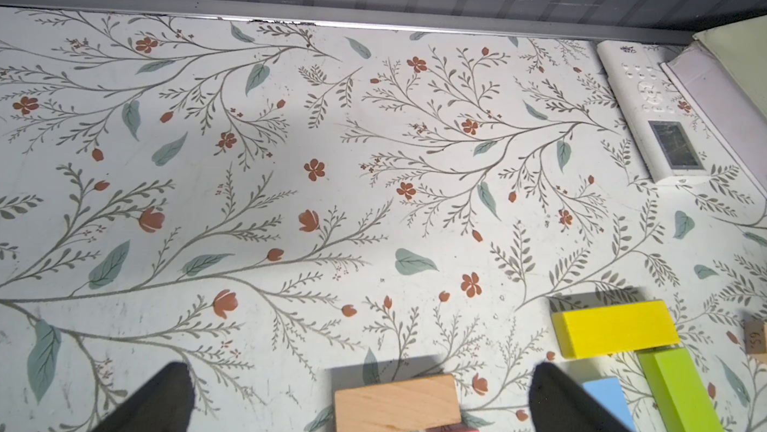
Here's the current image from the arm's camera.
Q1. Suppose a robot drags the light blue block at pixel x=603, y=389 a little to the left. Relative to the image, is that away from the centre or toward the centre?
A1. toward the centre

Q2. Would sliding the light blue block at pixel x=603, y=389 a little rightward in the image bring it nearer to the plain tan block at pixel x=411, y=405?
A2. no

Q3. Suppose someone exchanges the positions of the plain tan block at pixel x=411, y=405 and the white remote; where would the white remote sit relative to the plain tan block at pixel x=411, y=405 in the photo, left or right?
A3. left

Q4. Going from the top of the image toward the bottom, which do you get to later: the light blue block at pixel x=603, y=389 or the white remote?
A4. the light blue block

